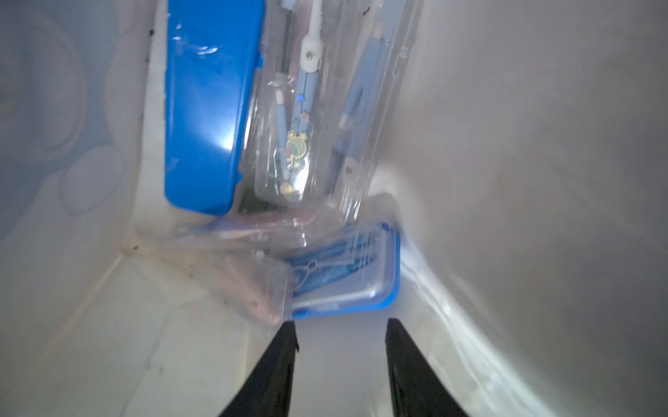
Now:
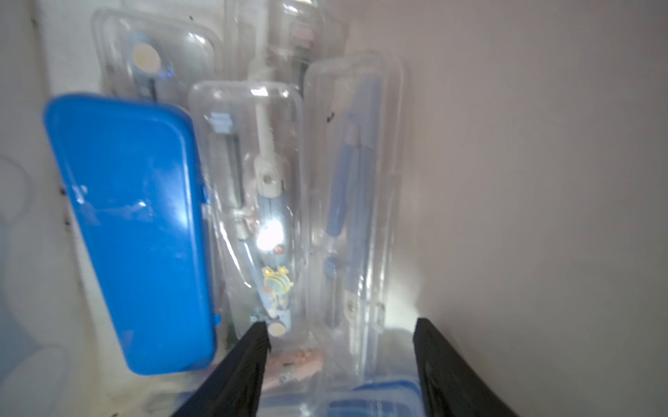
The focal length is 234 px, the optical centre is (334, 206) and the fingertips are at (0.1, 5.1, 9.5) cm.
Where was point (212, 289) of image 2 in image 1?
[244, 141]
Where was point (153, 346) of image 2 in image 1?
[189, 180]
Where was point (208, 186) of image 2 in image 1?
[265, 52]
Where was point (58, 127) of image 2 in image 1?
out of view
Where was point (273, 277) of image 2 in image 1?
[295, 141]
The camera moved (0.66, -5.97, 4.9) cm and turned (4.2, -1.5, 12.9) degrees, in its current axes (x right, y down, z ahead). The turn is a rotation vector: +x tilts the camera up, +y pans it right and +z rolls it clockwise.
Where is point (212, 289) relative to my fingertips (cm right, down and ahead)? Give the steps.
Match in image 1: (244, 141)
Lens distortion: small, but non-square pixels can throw off triangulation
Depth by eye ≈ 12.7 cm
Right of the camera ≈ -6.6 cm
Down from the camera ≈ 4.2 cm
Offset = (right, down, depth) − fingertips = (-6.6, 4.2, 12.7) − (0.1, 5.1, 9.5) = (-6.7, -0.9, 3.2) cm
Between the fingers? no
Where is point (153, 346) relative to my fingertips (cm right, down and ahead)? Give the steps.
Match in image 1: (189, 180)
Lens distortion: small, but non-square pixels can throw off triangulation
Depth by eye ≈ 13.1 cm
Right of the camera ≈ -10.2 cm
Down from the camera ≈ 7.3 cm
Offset = (right, down, depth) − fingertips = (-10.2, 7.3, 13.1) − (0.1, 5.1, 9.5) = (-10.3, 2.2, 3.6) cm
Between the fingers? no
